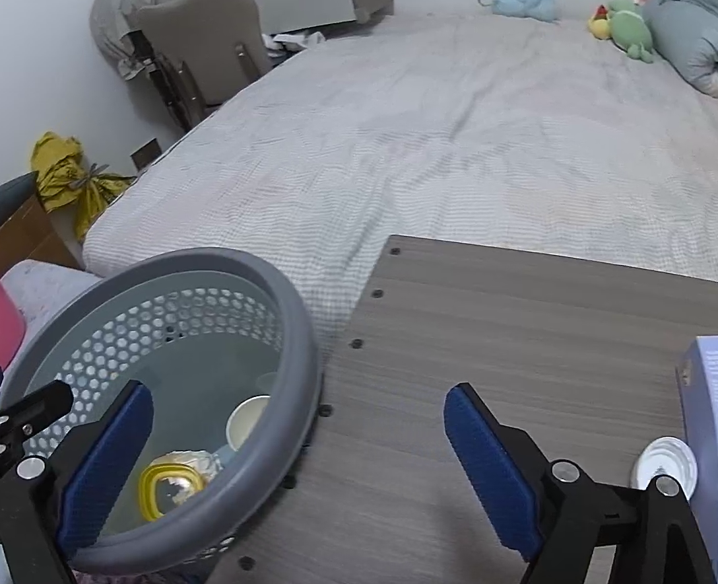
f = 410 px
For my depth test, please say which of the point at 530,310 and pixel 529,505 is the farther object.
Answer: point at 530,310
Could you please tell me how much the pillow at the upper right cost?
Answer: I can't tell from the photo.
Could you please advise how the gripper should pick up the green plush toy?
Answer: Gently, with a soft squeeze.
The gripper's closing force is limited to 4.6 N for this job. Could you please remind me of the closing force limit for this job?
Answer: The closing force limit is 4.6 N.
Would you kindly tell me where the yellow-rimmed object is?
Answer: It is inside the round plastic basket.
